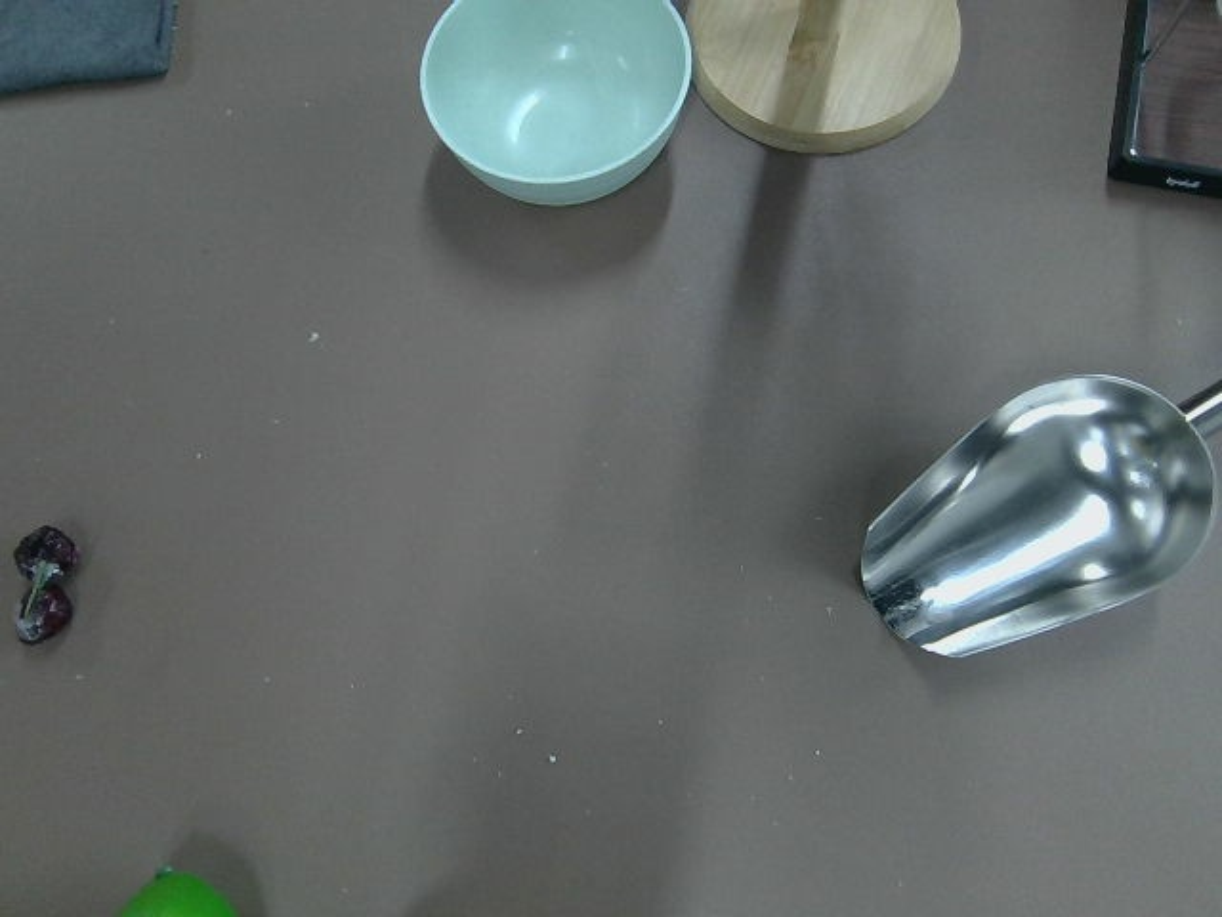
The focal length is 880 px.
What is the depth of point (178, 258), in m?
0.487
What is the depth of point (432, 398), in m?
0.453
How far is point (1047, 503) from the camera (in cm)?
38.7
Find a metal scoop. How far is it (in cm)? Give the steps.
Pixel: (1075, 497)
Edge pixels: (1014, 400), (1086, 616)
Size in the image = √((1086 - 1014)² + (616 - 400)²) = 228 px
True size ≈ 9.7 cm
Distance from the camera = focal length · true size / size in the image = 880 · 9.7 / 228 = 37.4 cm
